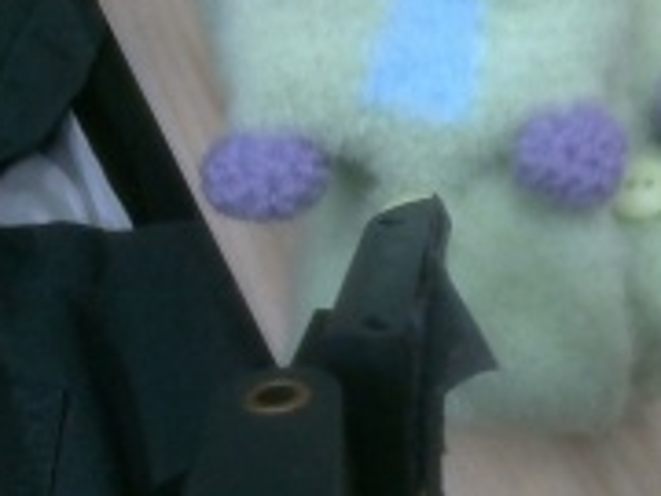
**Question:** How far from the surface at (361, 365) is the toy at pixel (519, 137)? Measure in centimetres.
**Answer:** Best guess: 5.6 cm.

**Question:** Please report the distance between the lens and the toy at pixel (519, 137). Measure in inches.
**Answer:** Around 4.6 in.

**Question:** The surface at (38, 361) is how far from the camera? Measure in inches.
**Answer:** Maybe 10.3 in.

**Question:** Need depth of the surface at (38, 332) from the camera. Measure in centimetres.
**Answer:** It's roughly 26.6 cm from the lens.

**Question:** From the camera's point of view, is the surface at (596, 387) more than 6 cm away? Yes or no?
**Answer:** yes

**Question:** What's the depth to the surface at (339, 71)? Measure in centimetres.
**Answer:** Looks like 12.4 cm.

